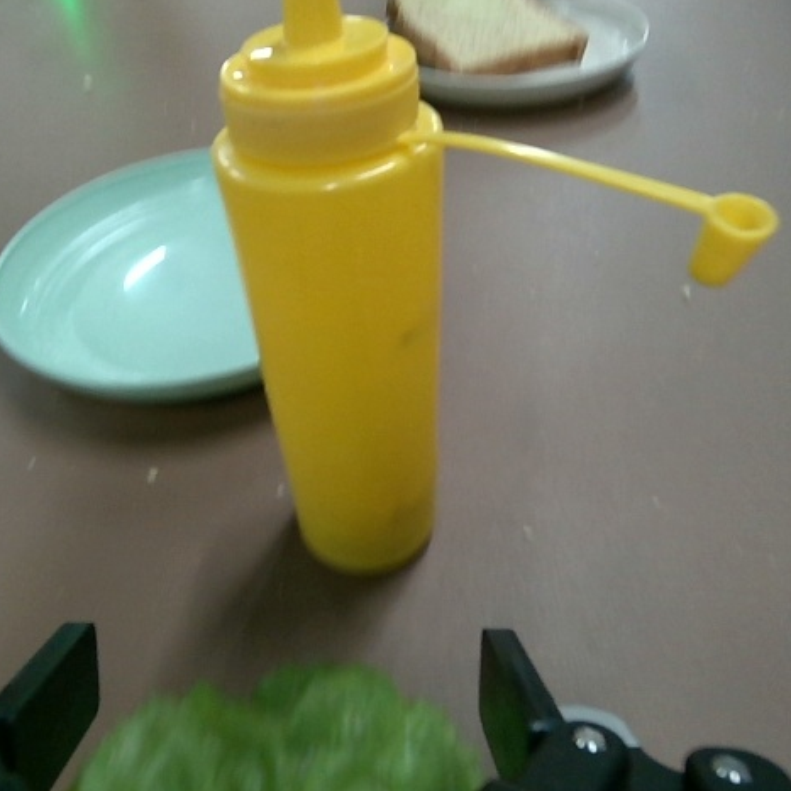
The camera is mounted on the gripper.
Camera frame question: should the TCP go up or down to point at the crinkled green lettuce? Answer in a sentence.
As shown by the wrist cam, the gripper reaches the crinkled green lettuce in aim by moving down.
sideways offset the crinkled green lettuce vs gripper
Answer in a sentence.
With respect to the gripper tips, the lateral displacement of the crinkled green lettuce is 0.7 centimetres to the right.
